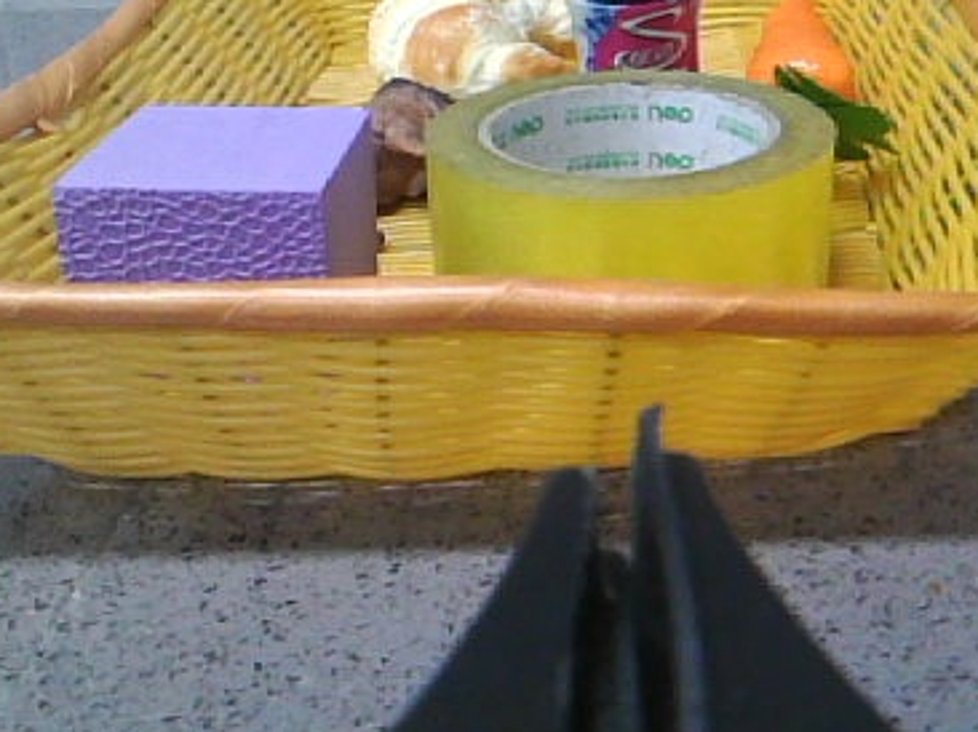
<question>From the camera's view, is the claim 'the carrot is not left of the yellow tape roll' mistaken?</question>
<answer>no</answer>
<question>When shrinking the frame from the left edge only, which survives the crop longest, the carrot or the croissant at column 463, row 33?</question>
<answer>the carrot</answer>
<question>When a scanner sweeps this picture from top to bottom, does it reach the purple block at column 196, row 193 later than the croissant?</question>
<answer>yes</answer>
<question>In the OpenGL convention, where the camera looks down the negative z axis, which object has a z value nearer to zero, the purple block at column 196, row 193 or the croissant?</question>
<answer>the purple block</answer>
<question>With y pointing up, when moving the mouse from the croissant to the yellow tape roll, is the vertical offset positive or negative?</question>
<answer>negative</answer>
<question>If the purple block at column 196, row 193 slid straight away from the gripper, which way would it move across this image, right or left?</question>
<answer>left</answer>
